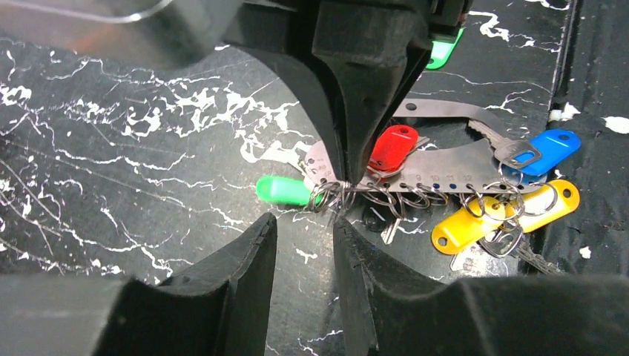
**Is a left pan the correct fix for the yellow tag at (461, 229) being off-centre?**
no

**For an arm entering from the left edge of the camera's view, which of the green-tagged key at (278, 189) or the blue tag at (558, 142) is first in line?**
the green-tagged key

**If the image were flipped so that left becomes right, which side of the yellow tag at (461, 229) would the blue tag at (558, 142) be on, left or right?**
left

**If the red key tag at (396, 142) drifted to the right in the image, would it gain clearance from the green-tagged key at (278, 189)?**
yes

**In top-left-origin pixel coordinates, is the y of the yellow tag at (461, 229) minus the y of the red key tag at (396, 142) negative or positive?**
positive

